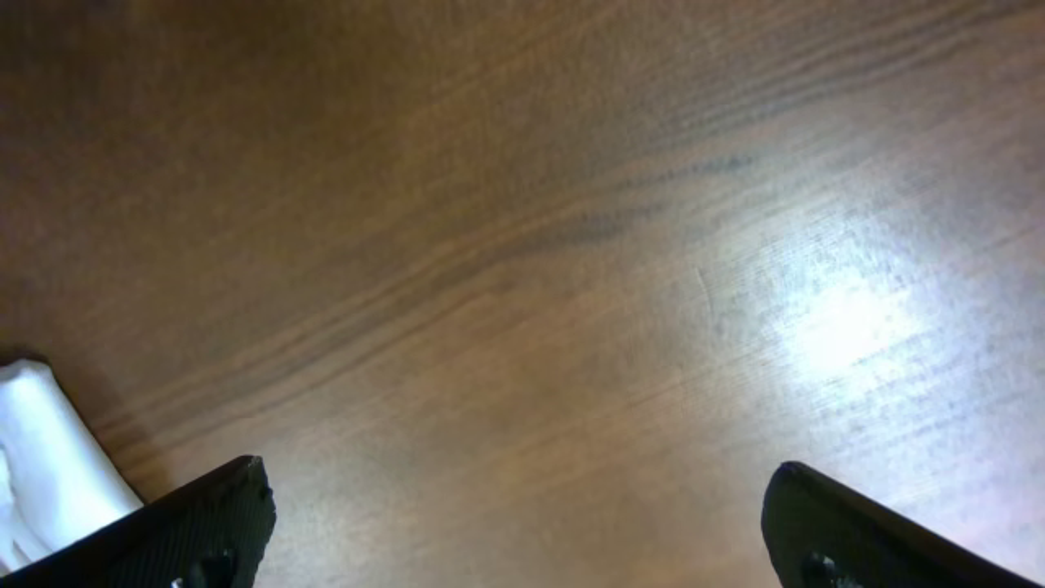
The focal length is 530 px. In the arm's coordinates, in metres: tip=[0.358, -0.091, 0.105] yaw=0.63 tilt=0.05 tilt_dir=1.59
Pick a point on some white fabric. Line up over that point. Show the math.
White fabric: at (67, 495)
Where the gripper would land: (511, 269)
Error right in the picture ≈ -0.203 m
Error up in the picture ≈ -0.111 m
Picture right, in the arm's axes = (cos(yaw), sin(yaw)) = (cos(0.63), sin(0.63)) = (0.808, 0.589)
Picture up, in the arm's axes = (-sin(yaw), cos(yaw)) = (-0.589, 0.808)
Move = error right * picture right + error up * picture up = -0.203 * (0.808, 0.589) + (-0.111) * (-0.589, 0.808) = (-0.099, -0.209) m
Target = tip + move = (0.358, -0.091) + (-0.099, -0.209) = (0.259, -0.300) m
Length of the move = sqrt((-0.099)^2 + (-0.209)^2) = 0.231 m
Lined up before the move (within 0.02 m)? 0.231 >= 0.02, so no
